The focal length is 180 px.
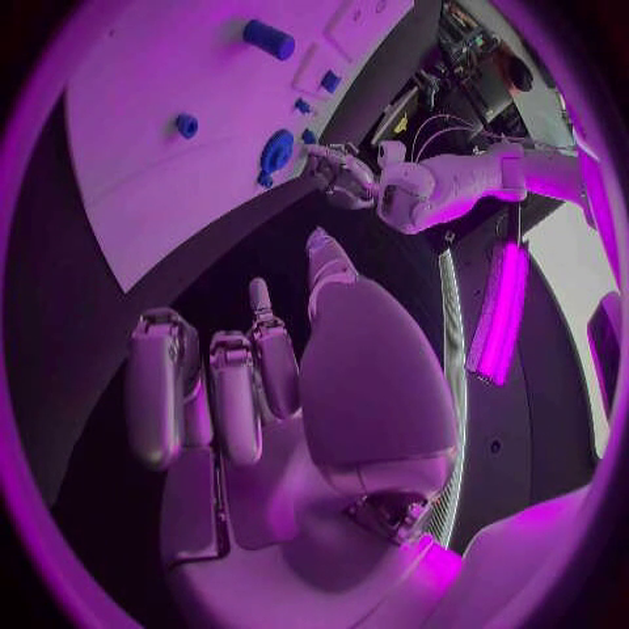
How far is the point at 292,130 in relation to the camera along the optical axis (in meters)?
0.216

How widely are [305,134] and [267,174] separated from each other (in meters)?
0.092

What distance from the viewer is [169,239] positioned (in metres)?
0.161

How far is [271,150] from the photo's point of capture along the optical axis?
20.1 cm

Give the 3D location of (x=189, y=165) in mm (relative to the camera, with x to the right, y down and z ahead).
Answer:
(-115, -113, 122)

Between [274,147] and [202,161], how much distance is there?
10.9 centimetres

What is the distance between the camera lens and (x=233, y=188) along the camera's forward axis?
0.692 feet

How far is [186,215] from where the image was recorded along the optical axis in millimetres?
164

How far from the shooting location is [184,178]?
127 millimetres

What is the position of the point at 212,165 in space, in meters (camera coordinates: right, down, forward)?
(-0.106, -0.129, 0.149)

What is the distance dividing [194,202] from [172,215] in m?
0.031

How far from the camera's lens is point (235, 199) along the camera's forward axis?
0.235 m

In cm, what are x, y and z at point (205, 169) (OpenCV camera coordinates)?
(-11.1, -12.2, 14.3)

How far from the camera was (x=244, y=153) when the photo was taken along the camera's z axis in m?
0.177

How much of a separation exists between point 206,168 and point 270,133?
0.323ft

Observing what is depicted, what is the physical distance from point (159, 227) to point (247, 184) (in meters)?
0.142

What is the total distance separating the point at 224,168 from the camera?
16.8 cm

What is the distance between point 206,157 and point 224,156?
27 millimetres
